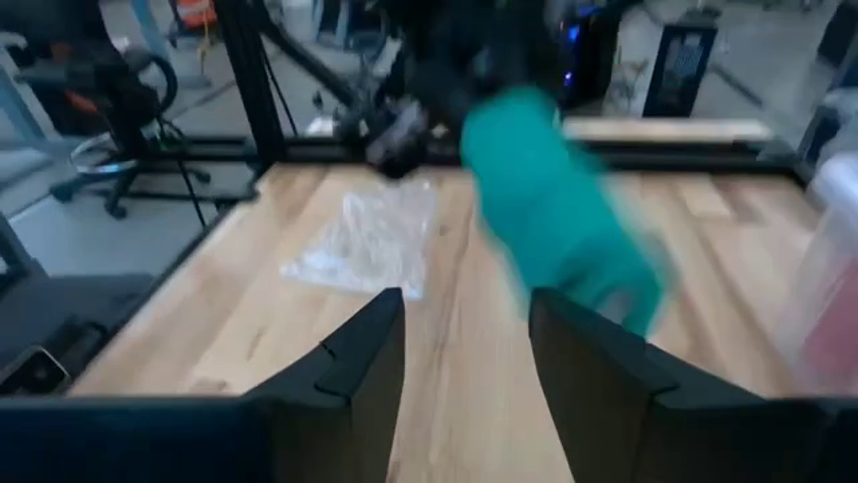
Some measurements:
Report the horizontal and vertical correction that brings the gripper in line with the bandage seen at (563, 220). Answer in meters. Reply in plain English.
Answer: Just 0.027 meters to the right and 0.019 meters up.
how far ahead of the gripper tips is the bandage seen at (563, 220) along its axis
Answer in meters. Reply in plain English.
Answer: The bandage seen at (563, 220): 0.017 meters.
